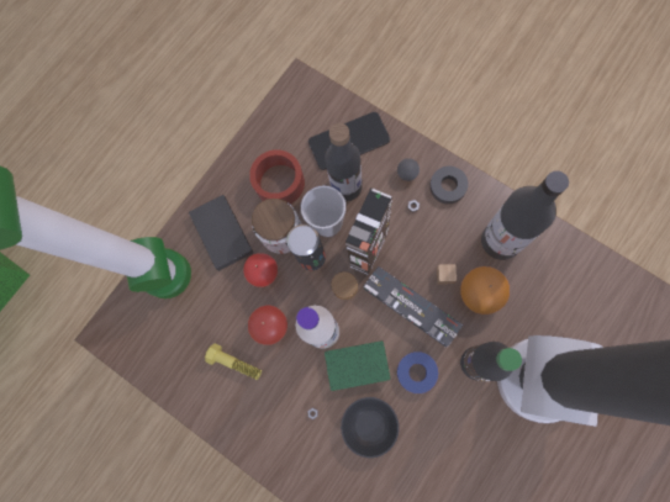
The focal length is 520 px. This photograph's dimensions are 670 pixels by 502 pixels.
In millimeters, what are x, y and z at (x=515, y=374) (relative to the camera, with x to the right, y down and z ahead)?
(307, 210, 866)

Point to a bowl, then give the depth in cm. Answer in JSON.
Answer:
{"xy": [369, 427], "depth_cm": 89.3}

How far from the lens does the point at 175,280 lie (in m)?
0.949

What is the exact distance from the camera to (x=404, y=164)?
964mm

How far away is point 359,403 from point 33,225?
56.3 cm

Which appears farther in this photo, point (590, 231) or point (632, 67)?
point (632, 67)

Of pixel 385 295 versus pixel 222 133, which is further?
pixel 222 133

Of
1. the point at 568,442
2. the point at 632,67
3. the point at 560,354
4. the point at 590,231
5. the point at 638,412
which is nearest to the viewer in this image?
the point at 638,412

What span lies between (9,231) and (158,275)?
320 millimetres

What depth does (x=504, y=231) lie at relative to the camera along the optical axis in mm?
819

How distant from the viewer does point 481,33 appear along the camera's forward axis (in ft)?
6.247

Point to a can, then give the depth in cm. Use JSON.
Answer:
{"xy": [306, 247], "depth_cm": 84.3}

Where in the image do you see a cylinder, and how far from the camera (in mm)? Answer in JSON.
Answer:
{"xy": [344, 285], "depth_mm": 930}

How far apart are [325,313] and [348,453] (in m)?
0.276

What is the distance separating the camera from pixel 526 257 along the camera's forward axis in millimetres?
947

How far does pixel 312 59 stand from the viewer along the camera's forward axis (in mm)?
1928

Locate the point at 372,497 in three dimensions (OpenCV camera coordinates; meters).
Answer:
(0.063, 0.420, 0.870)

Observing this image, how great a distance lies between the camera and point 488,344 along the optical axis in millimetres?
773

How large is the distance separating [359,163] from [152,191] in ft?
3.922

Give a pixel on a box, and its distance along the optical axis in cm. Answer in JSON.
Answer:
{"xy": [412, 306], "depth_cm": 90.5}

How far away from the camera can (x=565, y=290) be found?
928mm
